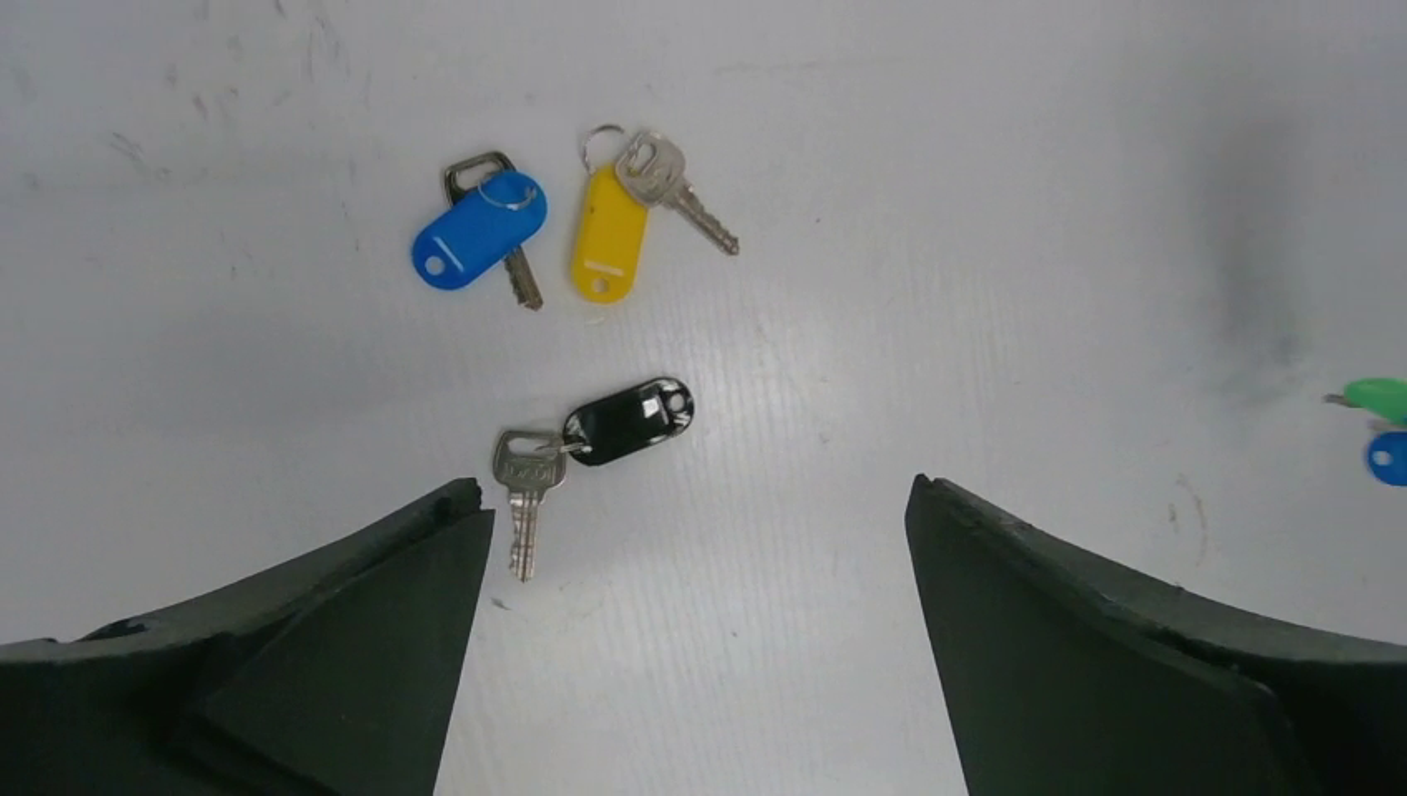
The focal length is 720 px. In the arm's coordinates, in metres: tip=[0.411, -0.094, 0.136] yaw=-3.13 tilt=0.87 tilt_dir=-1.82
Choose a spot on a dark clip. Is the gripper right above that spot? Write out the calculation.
Dark clip: pixel (642, 415)
Going straight down, the gripper lands at: (620, 445)
Gap right in the image ≈ 0.007 m
Gap up in the image ≈ 0.010 m
Image right, in the arm's axes = (cos(yaw), sin(yaw)) = (cos(-3.13), sin(-3.13)) = (-1.000, -0.012)
Image up, in the arm's axes = (-sin(yaw), cos(yaw)) = (0.012, -1.000)
Move = gap right * image right + gap up * image up = 0.007 * (-1.000, -0.012) + 0.010 * (0.012, -1.000) = (-0.007, -0.010) m
Goal = tip + move = (0.411, -0.094) + (-0.007, -0.010) = (0.404, -0.104) m
Length of the move = sqrt((-0.007)^2 + (-0.010)^2) = 0.012 m
Lined up (within 0.02 m)? 0.012 < 0.02, so yes
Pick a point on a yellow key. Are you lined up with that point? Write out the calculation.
Yellow key: pixel (613, 214)
Going straight down, the gripper lands at: (620, 445)
Gap right in the image ≈ -0.003 m
Gap up in the image ≈ 0.078 m
Image right, in the arm's axes = (cos(yaw), sin(yaw)) = (cos(-3.13), sin(-3.13)) = (-1.000, -0.012)
Image up, in the arm's axes = (-sin(yaw), cos(yaw)) = (0.012, -1.000)
Move = gap right * image right + gap up * image up = -0.003 * (-1.000, -0.012) + 0.078 * (0.012, -1.000) = (0.004, -0.078) m
Goal = tip + move = (0.411, -0.094) + (0.004, -0.078) = (0.415, -0.172) m
Length of the move = sqrt(0.004^2 + (-0.078)^2) = 0.078 m
Lined up (within 0.02 m)? 0.078 >= 0.02, so no
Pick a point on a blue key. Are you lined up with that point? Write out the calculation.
Blue key: pixel (495, 216)
Going straight down, the gripper lands at: (620, 445)
Gap right in the image ≈ -0.041 m
Gap up in the image ≈ 0.075 m
Image right, in the arm's axes = (cos(yaw), sin(yaw)) = (cos(-3.13), sin(-3.13)) = (-1.000, -0.012)
Image up, in the arm's axes = (-sin(yaw), cos(yaw)) = (0.012, -1.000)
Move = gap right * image right + gap up * image up = -0.041 * (-1.000, -0.012) + 0.075 * (0.012, -1.000) = (0.042, -0.075) m
Goal = tip + move = (0.411, -0.094) + (0.042, -0.075) = (0.453, -0.169) m
Length of the move = sqrt(0.042^2 + (-0.075)^2) = 0.086 m
Lined up (within 0.02 m)? 0.086 >= 0.02, so no
